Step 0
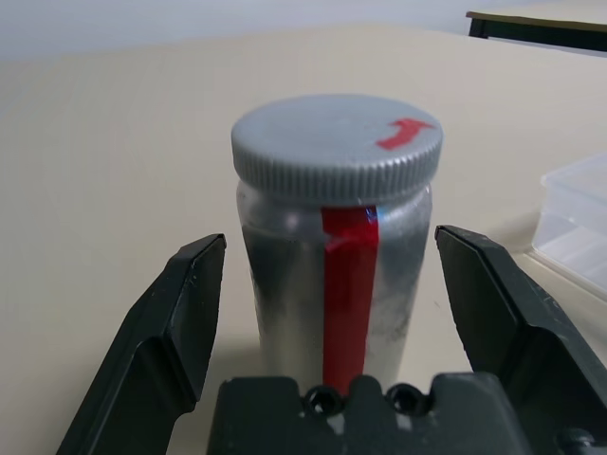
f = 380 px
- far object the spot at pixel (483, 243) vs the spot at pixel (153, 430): The spot at pixel (483, 243).
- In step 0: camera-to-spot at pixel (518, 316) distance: 0.08 metres.
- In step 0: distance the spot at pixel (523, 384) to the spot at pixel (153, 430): 0.08 metres.
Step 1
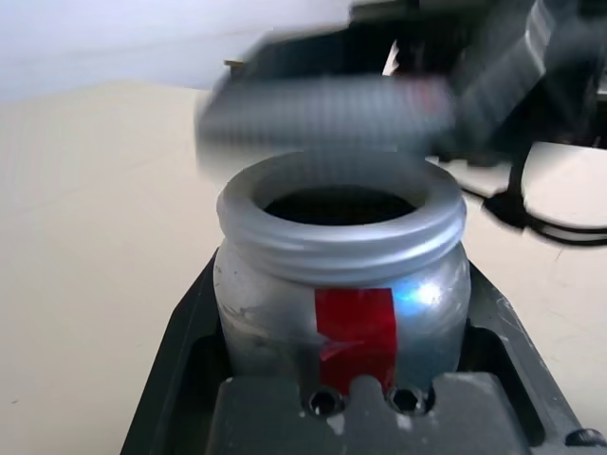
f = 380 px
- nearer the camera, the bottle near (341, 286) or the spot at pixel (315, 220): The bottle near (341, 286).
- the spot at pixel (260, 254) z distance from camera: 0.07 metres.
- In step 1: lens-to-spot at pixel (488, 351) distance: 0.07 metres.
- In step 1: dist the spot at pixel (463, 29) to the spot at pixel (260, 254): 0.10 metres.
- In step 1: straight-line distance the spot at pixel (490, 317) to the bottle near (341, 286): 0.03 metres.
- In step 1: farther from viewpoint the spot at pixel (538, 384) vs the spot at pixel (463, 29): The spot at pixel (463, 29).
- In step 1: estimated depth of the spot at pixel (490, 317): 0.08 metres.
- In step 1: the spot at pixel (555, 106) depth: 0.10 metres.
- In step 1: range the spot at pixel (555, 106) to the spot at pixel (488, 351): 0.07 metres.
